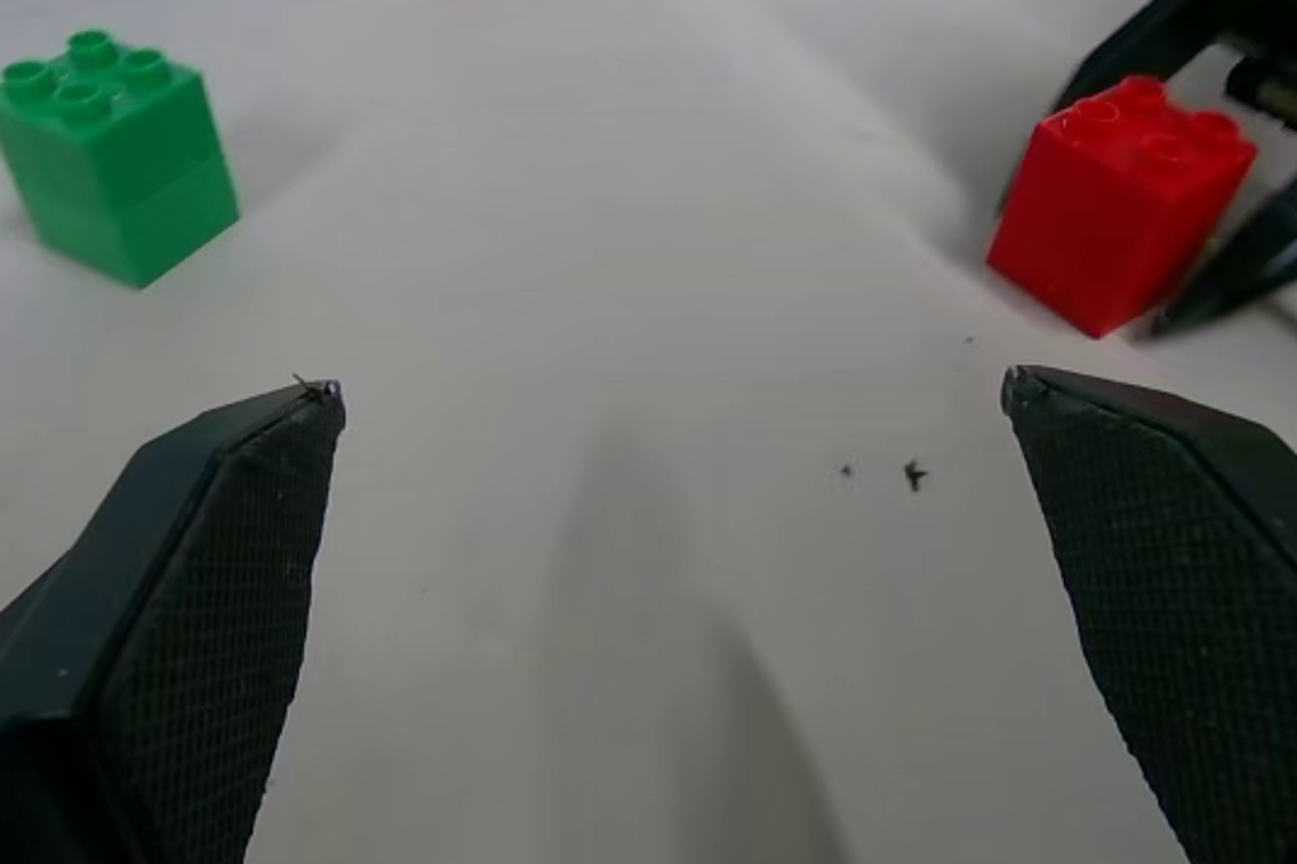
Let me know whether the red cube located at (1125, 183) exceeds 86 millimeters in width.
Answer:
No
what is distance of the green cube located at (103, 130) to the camera
Answer:
182 millimeters
Teleop here, how wide is the green cube located at (103, 130) so I can set the jaws?
Answer:
44 millimeters
